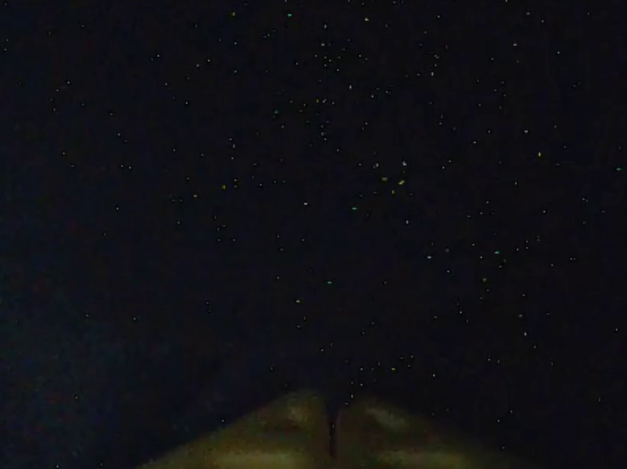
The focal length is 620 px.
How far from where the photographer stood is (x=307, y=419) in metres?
0.082

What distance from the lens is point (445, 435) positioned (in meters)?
0.076

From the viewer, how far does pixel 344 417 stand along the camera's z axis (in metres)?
0.082

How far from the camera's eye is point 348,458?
7.1 centimetres

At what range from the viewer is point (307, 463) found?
7.1 centimetres
